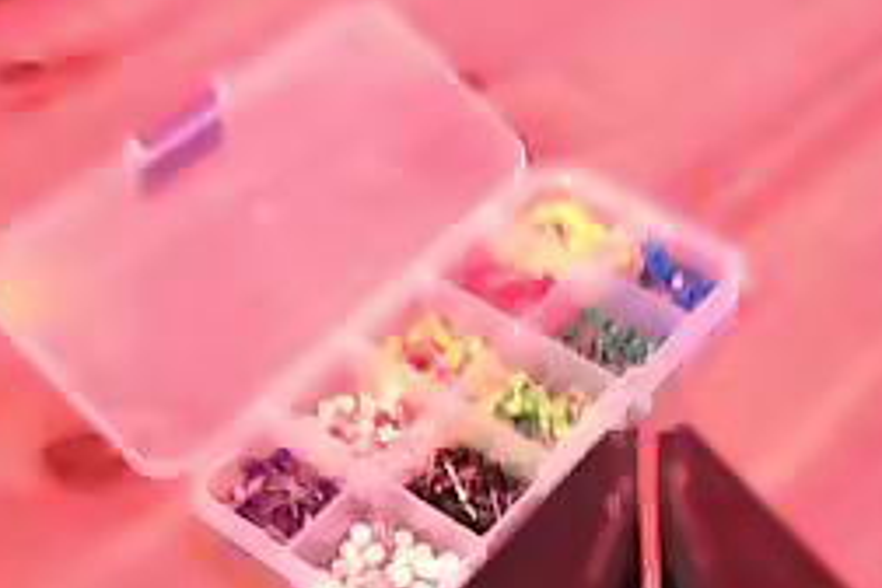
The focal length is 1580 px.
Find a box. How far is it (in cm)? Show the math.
Pixel: (257, 267)
Endpoints: (166, 479), (513, 132)
Size in the image = √((513 - 166)² + (479 - 132)²) = 491 px
Physical size ≈ 12.2 cm
Distance = focal length · physical size / size in the image = 1580 · 12.2 / 491 = 39.3 cm
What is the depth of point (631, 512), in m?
0.114
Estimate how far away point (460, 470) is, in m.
0.342
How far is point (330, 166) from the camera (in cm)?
42.7
